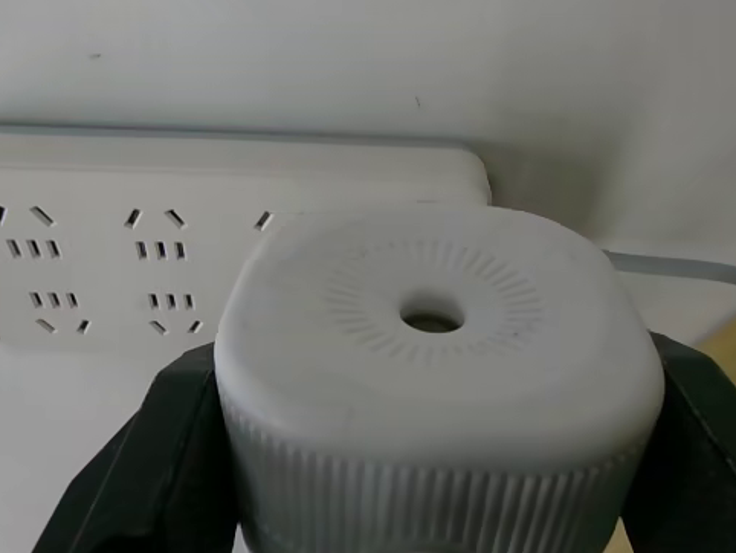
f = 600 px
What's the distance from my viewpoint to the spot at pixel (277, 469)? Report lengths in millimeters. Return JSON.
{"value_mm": 68}
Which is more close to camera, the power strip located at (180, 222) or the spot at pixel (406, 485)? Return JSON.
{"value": "spot at pixel (406, 485)"}
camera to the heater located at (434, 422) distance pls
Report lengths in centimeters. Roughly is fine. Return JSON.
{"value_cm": 6}
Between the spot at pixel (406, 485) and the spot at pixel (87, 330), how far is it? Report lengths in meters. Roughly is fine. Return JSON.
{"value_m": 0.18}
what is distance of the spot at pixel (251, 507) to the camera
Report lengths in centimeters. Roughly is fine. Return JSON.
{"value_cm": 8}
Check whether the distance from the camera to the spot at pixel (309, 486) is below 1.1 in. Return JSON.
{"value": false}
